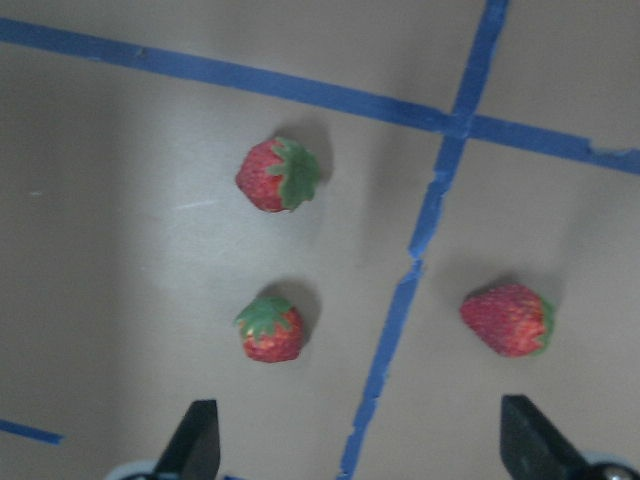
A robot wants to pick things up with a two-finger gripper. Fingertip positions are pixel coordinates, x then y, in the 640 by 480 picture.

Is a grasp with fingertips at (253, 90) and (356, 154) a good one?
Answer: No

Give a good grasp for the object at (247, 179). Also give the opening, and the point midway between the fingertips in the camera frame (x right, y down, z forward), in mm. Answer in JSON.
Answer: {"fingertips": [[234, 130], [335, 208]], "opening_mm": 54, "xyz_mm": [-15, -31, 200]}

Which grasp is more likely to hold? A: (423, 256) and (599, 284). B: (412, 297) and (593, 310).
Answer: B

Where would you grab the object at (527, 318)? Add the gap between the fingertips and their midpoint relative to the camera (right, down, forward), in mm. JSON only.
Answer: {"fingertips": [[442, 315], [560, 311]], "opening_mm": 53, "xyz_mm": [83, 33, 215]}

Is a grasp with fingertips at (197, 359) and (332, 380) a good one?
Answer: No

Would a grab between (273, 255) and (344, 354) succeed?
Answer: No

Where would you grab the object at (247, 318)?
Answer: [[202, 306], [342, 336]]

